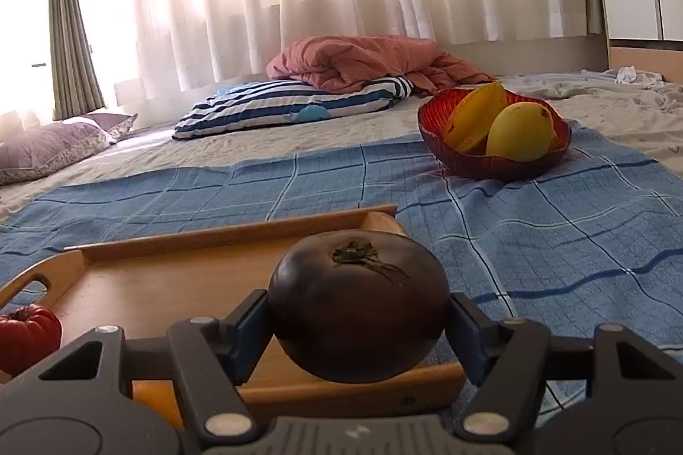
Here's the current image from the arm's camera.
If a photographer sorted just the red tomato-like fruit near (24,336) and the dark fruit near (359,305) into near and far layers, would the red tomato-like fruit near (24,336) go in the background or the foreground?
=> the background
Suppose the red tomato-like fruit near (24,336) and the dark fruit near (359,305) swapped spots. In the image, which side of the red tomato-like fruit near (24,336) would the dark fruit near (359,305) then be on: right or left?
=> left
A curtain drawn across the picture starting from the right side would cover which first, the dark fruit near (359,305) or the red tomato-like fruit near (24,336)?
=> the dark fruit
